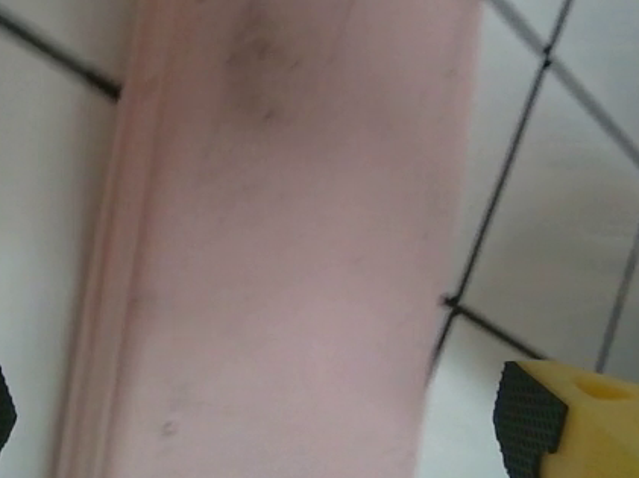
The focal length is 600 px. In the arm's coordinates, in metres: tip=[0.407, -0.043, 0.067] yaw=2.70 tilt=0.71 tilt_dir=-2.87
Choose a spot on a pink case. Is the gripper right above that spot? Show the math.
Pink case: pixel (260, 325)
Going straight down, the gripper lands at: (175, 346)
Error right in the picture ≈ 0.019 m
Error up in the picture ≈ 0.001 m
Picture right, in the arm's axes = (cos(yaw), sin(yaw)) = (cos(2.70), sin(2.70)) = (-0.904, 0.427)
Picture up, in the arm's axes = (-sin(yaw), cos(yaw)) = (-0.427, -0.904)
Move = error right × picture right + error up × picture up = 0.019 × (-0.904, 0.427) + 0.001 × (-0.427, -0.904) = (-0.018, 0.007) m
Goal = tip + move = (0.407, -0.043) + (-0.018, 0.007) = (0.389, -0.036) m
Length of the move = √((-0.018)² + 0.007²) = 0.019 m
Lined up (within 0.02 m)? 0.019 < 0.02, so yes
